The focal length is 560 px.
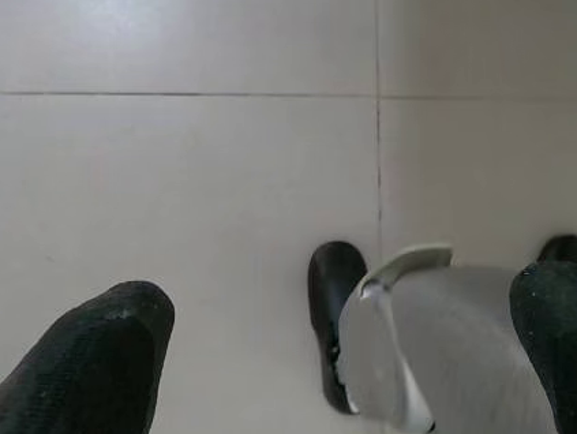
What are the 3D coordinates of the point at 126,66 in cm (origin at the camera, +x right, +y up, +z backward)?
(-18.2, 16.9, -63.9)

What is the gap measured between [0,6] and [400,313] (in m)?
0.606

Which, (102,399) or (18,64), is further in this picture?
(18,64)

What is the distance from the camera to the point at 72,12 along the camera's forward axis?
638 mm

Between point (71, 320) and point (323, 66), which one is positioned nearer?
point (71, 320)

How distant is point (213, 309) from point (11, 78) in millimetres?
346

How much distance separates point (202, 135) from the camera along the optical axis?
0.638 meters

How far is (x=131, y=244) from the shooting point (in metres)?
0.635

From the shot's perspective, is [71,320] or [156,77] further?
[156,77]

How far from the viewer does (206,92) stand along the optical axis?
63.9 cm

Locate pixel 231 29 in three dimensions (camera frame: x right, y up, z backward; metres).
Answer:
(-0.064, 0.210, -0.633)

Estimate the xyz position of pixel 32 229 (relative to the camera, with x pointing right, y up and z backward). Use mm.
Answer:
(-292, -15, -646)

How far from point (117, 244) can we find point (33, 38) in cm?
25.0

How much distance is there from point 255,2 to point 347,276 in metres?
0.321

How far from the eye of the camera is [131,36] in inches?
25.07

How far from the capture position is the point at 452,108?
63.4cm

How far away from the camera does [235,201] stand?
2.097 feet

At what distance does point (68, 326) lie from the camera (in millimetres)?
81

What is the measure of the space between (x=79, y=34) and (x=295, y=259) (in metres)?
0.350

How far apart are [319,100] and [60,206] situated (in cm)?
31.9

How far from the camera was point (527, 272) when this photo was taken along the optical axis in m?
0.099
